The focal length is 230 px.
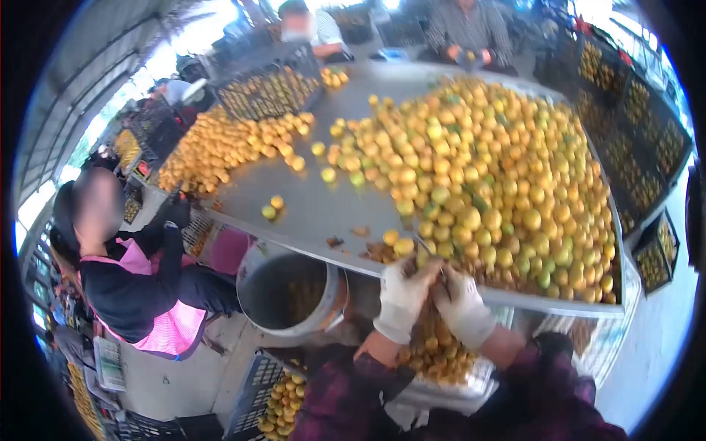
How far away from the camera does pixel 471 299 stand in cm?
27.0

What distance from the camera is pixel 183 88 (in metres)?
1.938

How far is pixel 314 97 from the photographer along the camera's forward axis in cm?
100.0

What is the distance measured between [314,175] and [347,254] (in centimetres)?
35.3

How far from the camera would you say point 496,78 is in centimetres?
81.4

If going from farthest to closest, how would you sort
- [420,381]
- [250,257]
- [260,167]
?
[260,167] > [250,257] > [420,381]

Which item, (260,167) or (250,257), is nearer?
(250,257)

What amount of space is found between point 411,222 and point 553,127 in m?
0.568

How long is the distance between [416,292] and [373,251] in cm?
25.2

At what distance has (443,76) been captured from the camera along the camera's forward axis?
34.93 inches

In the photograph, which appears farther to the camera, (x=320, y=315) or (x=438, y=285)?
(x=320, y=315)

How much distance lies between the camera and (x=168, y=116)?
1723mm

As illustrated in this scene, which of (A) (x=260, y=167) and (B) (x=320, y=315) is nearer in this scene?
(B) (x=320, y=315)

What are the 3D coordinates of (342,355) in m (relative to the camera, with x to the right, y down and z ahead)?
(-0.029, 0.218, 0.306)

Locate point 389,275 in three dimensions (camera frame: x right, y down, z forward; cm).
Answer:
(4.1, 8.2, 30.8)

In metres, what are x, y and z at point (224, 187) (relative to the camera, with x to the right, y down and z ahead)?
(-0.569, -0.123, 0.812)

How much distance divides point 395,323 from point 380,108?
2.558 ft

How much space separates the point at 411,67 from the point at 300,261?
44.92 inches

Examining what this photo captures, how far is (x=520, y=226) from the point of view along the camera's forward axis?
1.471ft

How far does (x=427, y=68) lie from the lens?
0.969 metres

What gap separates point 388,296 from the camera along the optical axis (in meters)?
0.295

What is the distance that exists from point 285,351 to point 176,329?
390 mm

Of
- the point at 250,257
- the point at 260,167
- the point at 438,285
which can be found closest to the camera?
the point at 438,285
